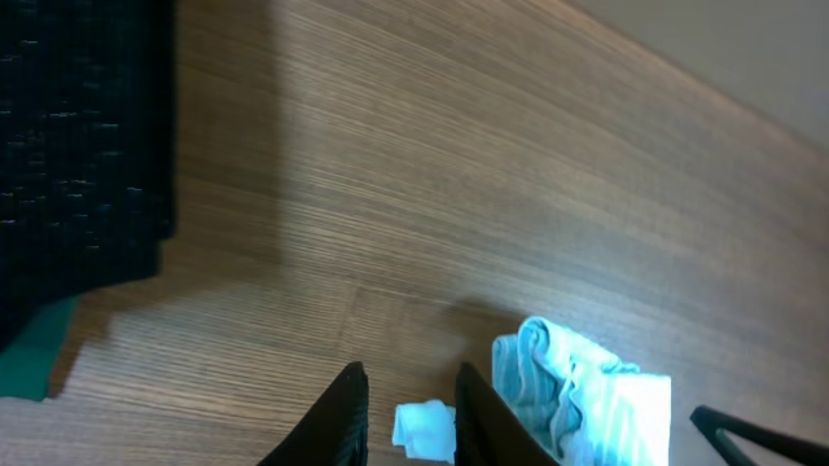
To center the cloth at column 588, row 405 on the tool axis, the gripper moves 4.6 inches right and 6.2 inches down.
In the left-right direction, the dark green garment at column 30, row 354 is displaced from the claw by 7.7 inches left.
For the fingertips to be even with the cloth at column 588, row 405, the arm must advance 5.2 inches.
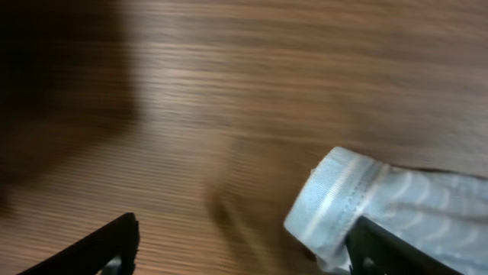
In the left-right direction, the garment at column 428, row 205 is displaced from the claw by 3.8 inches right.
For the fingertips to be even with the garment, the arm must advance 1.2 inches.
